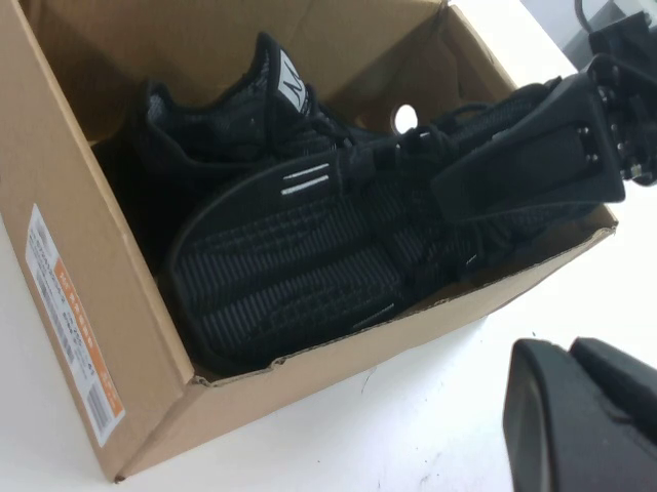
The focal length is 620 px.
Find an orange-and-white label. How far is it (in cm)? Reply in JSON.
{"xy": [73, 325], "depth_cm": 28.4}
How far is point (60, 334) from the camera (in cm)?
30.6
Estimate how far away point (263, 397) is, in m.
0.277
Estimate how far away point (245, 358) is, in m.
0.251
